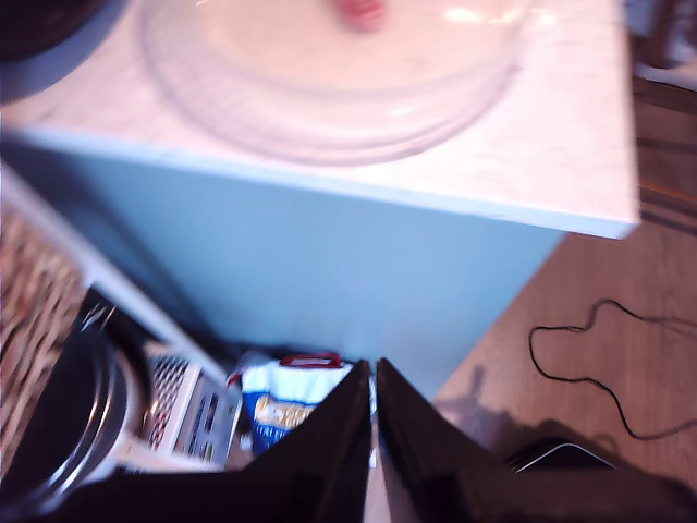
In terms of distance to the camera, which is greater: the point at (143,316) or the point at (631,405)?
the point at (631,405)
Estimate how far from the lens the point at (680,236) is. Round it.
132 centimetres
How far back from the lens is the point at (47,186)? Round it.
39 centimetres
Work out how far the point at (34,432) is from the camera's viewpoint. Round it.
48 centimetres
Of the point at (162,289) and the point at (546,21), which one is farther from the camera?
the point at (162,289)
